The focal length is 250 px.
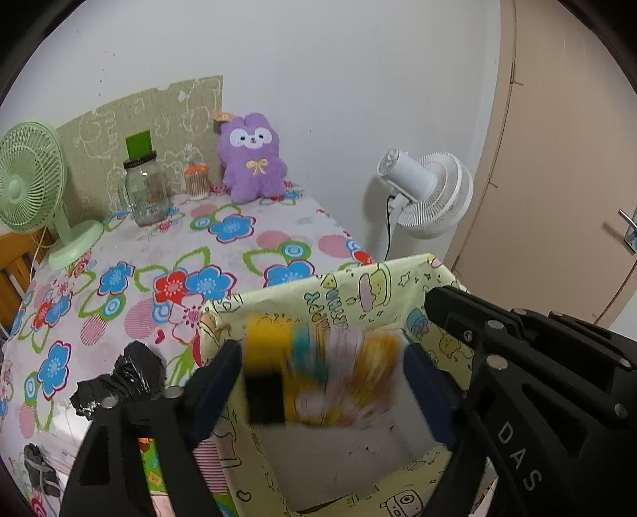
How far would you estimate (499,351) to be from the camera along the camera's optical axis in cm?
6.6

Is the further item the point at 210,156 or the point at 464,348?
the point at 210,156

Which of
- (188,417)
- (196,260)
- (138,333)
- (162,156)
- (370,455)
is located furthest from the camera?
(162,156)

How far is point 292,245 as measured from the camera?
36.6 centimetres

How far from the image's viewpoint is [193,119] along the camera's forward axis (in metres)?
0.417

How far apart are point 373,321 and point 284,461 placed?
0.473ft

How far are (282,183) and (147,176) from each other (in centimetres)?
28.2

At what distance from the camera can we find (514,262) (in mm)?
816

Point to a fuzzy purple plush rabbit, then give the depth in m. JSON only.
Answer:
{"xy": [253, 159], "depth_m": 0.436}

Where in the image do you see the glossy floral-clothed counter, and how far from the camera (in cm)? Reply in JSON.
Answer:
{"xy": [239, 247], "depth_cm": 35.6}

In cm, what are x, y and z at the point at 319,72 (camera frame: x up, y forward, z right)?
(52.1, 45.8, -0.6)

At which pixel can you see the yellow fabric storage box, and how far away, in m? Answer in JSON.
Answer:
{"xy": [358, 290], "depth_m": 0.188}

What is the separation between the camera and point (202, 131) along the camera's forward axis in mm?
446

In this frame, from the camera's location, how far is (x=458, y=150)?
81.4 cm

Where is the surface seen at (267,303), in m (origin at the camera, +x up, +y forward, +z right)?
(-0.017, 0.158, -0.035)

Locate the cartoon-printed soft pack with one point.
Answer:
(319, 378)

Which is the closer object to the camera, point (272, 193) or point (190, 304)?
point (190, 304)

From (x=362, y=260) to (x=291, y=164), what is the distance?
0.407 meters

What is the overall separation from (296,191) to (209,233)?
0.230 m

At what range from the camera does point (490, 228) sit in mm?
910

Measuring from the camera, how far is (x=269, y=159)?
45.4 cm
